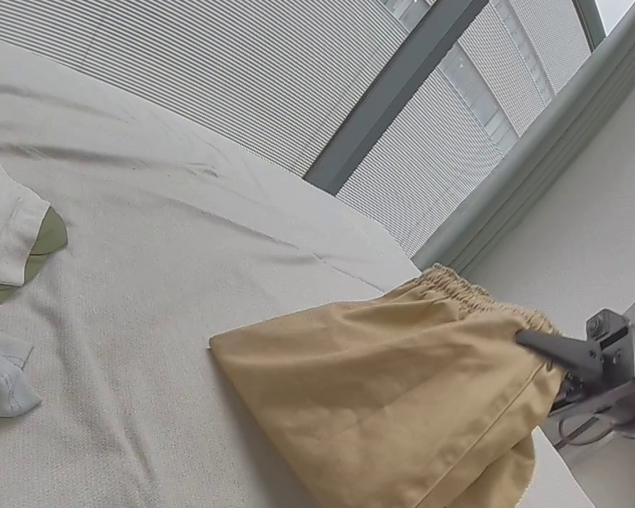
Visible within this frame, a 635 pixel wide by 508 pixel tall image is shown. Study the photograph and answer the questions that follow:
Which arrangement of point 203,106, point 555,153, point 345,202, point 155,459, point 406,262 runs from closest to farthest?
point 155,459, point 203,106, point 406,262, point 345,202, point 555,153

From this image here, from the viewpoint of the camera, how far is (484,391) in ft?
0.728

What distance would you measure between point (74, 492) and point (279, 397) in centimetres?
16.2

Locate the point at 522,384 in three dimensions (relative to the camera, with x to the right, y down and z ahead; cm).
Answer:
(13.9, 8.0, 22.0)

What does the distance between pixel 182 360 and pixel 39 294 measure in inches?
5.39

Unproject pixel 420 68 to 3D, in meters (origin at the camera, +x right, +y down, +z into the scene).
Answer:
(0.398, -0.711, 1.369)

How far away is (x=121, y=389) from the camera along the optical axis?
0.760 ft

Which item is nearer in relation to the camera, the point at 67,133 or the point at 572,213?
the point at 67,133

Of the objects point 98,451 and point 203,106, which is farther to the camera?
point 203,106

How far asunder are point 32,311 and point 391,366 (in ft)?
0.913

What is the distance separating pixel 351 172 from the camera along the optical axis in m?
1.530

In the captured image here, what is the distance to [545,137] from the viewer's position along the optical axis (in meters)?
1.716

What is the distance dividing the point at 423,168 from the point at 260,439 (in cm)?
160.0

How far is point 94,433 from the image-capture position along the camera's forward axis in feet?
0.627

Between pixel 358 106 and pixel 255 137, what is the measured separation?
1.471ft

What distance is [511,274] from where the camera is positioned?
6.395ft

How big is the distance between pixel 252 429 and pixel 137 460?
11.1 cm

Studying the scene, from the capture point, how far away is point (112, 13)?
3.018 feet

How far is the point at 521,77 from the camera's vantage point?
5.198ft

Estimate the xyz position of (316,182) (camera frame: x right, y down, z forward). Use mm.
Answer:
(0, -298, 1560)

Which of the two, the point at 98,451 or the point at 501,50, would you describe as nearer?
the point at 98,451

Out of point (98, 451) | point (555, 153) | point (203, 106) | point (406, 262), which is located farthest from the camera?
point (555, 153)

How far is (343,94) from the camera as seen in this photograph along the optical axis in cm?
144.6
